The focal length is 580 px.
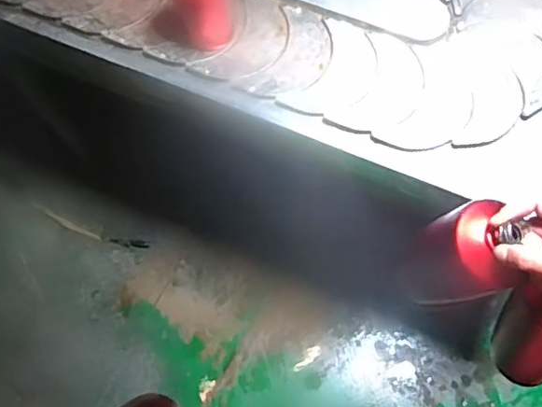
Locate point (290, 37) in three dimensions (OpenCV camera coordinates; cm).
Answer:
(3.4, -26.7, 89.8)

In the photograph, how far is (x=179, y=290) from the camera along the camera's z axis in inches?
59.12

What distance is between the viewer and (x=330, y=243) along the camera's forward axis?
4.717 feet

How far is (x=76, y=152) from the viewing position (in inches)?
60.87

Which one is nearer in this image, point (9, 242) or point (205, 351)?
point (205, 351)

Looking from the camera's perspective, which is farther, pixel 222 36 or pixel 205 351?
pixel 205 351

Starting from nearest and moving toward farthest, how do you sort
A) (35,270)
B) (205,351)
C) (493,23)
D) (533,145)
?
(533,145)
(493,23)
(205,351)
(35,270)

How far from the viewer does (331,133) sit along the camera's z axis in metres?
0.83

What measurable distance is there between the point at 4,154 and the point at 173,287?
0.57 meters

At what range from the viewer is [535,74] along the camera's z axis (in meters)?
0.82

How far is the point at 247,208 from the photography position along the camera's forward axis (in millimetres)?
1507

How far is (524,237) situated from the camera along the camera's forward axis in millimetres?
466

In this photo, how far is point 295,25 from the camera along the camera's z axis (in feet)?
2.96

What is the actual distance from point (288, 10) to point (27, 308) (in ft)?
3.47

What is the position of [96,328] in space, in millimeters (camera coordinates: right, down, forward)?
(-402, 285, 1490)

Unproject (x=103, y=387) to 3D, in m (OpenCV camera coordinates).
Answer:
(-0.371, 0.411, 1.449)

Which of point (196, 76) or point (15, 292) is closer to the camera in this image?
point (196, 76)

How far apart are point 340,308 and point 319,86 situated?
0.73 meters

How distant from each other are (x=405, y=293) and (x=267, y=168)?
0.46m

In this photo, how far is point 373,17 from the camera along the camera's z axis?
890 mm

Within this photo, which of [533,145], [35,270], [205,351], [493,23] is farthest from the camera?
[35,270]

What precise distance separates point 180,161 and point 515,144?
0.94 m

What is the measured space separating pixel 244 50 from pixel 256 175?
2.006 feet
